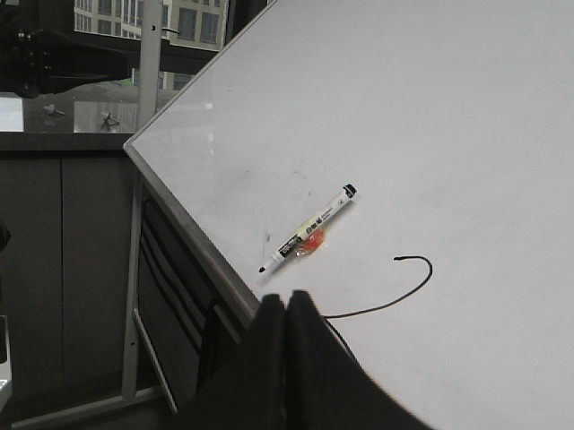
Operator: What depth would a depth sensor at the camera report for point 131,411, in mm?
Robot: Roughly 1325 mm.
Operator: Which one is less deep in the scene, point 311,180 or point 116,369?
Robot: Point 311,180.
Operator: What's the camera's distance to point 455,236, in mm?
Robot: Roughly 398 mm.
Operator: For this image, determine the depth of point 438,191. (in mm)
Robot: Roughly 436 mm.
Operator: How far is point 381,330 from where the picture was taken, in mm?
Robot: Roughly 387 mm.
